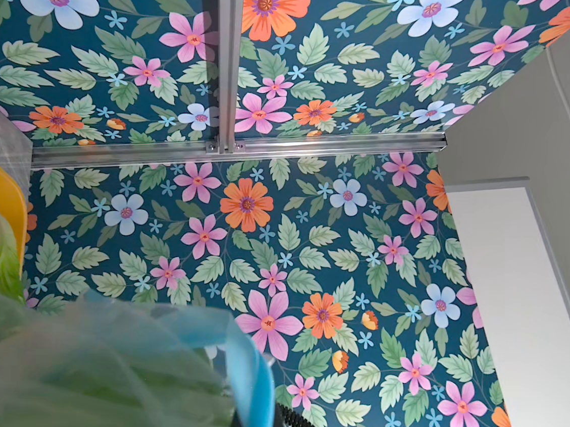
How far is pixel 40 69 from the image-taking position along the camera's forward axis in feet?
1.624

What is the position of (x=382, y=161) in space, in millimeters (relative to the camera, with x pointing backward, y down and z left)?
(-871, -122, -240)

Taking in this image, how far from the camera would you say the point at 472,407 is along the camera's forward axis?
29.15 inches

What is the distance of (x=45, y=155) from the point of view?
2.219 ft

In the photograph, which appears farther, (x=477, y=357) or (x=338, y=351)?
(x=477, y=357)

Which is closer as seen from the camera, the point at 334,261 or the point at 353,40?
the point at 353,40

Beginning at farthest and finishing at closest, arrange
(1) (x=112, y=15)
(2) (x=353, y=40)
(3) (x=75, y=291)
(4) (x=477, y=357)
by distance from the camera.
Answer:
(4) (x=477, y=357) > (3) (x=75, y=291) > (2) (x=353, y=40) > (1) (x=112, y=15)

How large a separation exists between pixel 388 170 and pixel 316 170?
0.615 feet

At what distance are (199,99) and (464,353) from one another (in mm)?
757

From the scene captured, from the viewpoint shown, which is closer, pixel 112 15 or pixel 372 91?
pixel 112 15

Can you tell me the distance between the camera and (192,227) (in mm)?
729

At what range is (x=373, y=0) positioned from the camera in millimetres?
486

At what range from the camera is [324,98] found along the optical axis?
67.9cm

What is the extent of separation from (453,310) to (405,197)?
26.6 centimetres

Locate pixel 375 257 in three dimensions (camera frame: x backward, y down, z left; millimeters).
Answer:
(-795, 96, -204)

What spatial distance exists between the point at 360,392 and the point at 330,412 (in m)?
0.073

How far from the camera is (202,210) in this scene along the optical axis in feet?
2.442

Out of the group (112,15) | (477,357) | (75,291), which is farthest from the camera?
(477,357)

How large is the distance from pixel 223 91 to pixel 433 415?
735 mm

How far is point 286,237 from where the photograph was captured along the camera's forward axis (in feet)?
2.515

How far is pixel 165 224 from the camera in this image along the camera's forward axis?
72.1cm

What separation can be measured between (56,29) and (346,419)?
31.45 inches

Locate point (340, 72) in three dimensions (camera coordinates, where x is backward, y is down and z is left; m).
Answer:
(-0.614, -0.235, -0.096)
